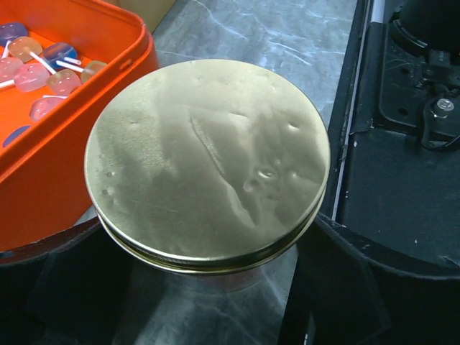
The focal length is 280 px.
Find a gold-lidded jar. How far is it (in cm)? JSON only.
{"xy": [206, 157], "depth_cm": 9.0}
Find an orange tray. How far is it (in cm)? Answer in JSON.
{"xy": [44, 195], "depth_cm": 12.4}
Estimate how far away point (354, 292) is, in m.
0.078
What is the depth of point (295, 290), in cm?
13.5
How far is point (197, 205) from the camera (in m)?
0.083
